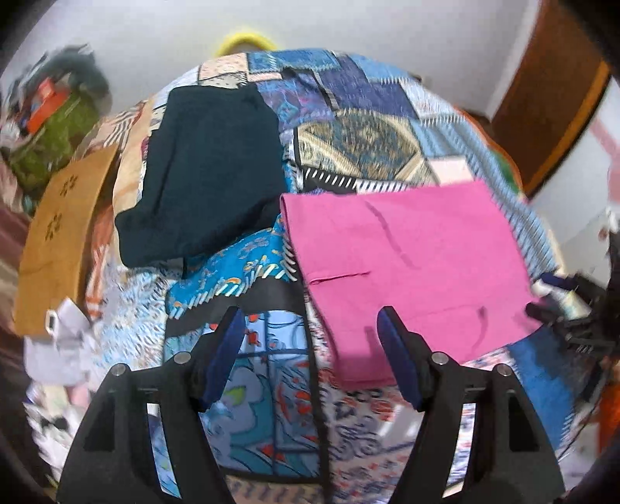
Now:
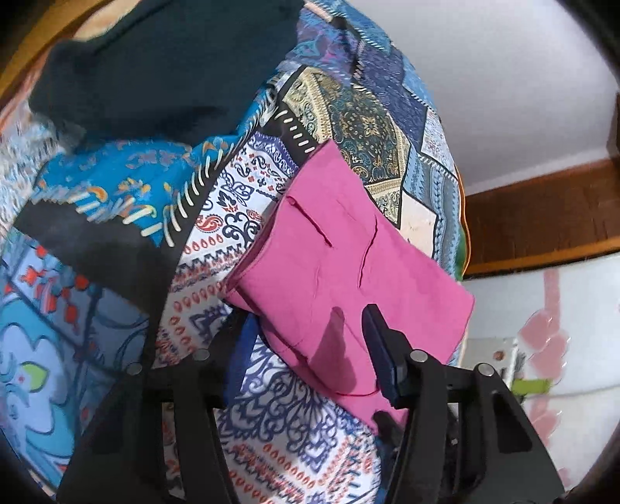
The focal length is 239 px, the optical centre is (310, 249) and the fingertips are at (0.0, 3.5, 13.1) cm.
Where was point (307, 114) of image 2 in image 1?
[323, 161]
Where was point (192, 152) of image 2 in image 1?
[274, 229]
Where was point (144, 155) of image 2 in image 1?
[246, 247]
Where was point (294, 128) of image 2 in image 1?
[322, 176]
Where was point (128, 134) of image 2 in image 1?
[220, 244]
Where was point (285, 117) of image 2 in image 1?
[311, 173]
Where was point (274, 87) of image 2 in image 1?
[290, 159]
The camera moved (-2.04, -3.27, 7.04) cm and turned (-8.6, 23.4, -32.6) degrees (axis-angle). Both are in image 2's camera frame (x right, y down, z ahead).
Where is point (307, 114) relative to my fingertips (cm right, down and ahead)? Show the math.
In image 1: (323, 161)
Lens distortion: too large to triangulate
Estimated depth ≈ 21.5 cm
Right of the camera ≈ -0.4 cm
Down from the camera ≈ -13.7 cm
From the fingertips = (right, down, depth) − fingertips = (-0.4, -13.7, 21.5) − (0.0, 3.5, 13.1) = (-0.4, -17.2, 8.4) cm
Between the fingers? no
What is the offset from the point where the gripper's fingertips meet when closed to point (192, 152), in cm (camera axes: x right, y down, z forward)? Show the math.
In image 1: (274, 229)
Lens distortion: too large to triangulate
Estimated depth ≈ 12.0 cm
Right of the camera ≈ -7.0 cm
Down from the camera ≈ -5.7 cm
From the fingertips = (right, down, depth) − fingertips = (-7.0, -5.7, 12.0) − (0.0, 3.5, 13.1) = (-7.0, -9.2, -1.1) cm
Between the fingers? no
